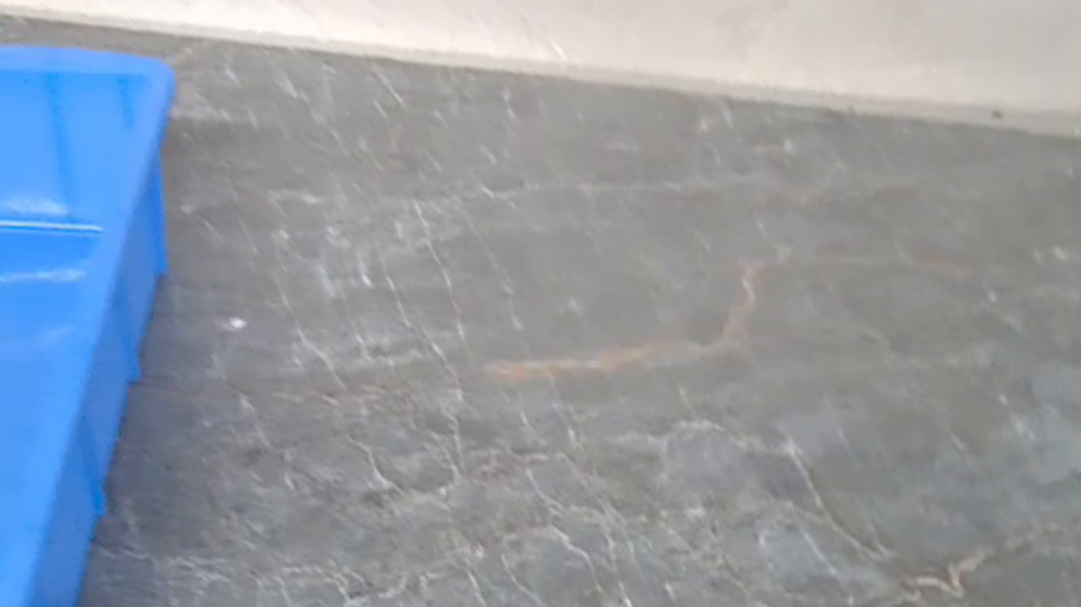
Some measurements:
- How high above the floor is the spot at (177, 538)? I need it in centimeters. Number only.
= 0.0
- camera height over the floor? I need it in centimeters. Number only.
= 23.7
